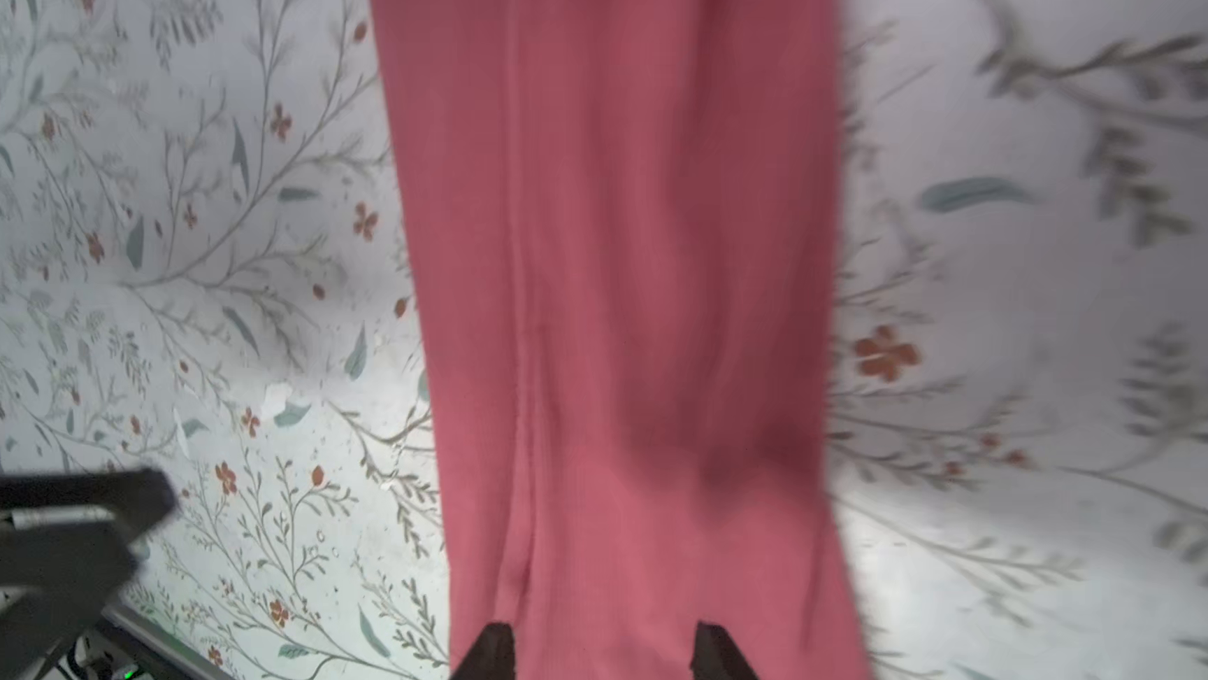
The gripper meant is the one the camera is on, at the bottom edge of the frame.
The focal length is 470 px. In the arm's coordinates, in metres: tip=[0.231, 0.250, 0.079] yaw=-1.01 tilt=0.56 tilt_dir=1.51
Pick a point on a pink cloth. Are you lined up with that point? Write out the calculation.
Pink cloth: at (616, 113)
Going straight down, the gripper lands at: (686, 527)
Offset right in the picture ≈ -0.022 m
Offset up in the picture ≈ 0.115 m
Picture right, in the arm's axes = (cos(yaw), sin(yaw)) = (cos(-1.01), sin(-1.01)) = (0.532, -0.847)
Picture up, in the arm's axes = (-sin(yaw), cos(yaw)) = (0.847, 0.532)
Move = offset right × picture right + offset up × picture up = -0.022 × (0.532, -0.847) + 0.115 × (0.847, 0.532) = (0.086, 0.080) m
Target = tip + move = (0.231, 0.250) + (0.086, 0.080) = (0.317, 0.330) m
Length of the move = √(0.086² + 0.080²) = 0.117 m
Lined up (within 0.02 m)? 0.117 ≥ 0.02, so no
